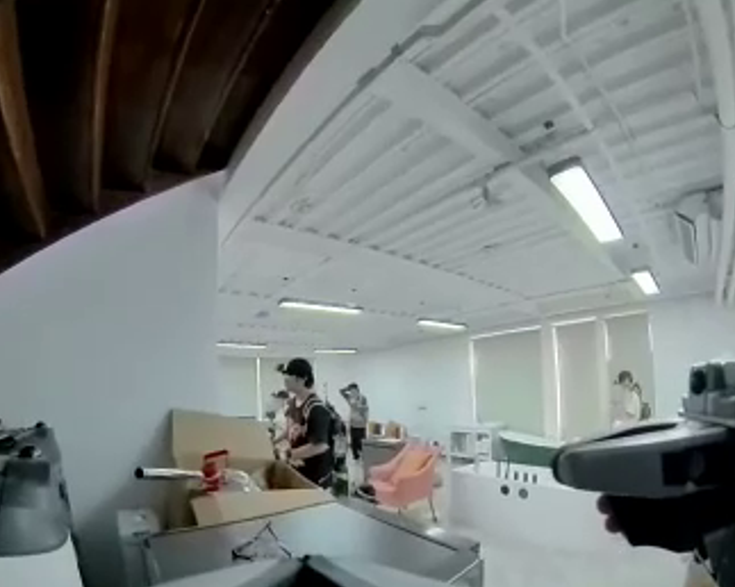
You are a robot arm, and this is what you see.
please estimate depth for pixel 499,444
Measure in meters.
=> 5.580 m
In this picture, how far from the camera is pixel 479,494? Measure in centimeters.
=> 319.9 cm
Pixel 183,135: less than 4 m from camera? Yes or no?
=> yes
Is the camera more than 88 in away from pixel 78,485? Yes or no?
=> no
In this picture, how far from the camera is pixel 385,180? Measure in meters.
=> 2.518 m
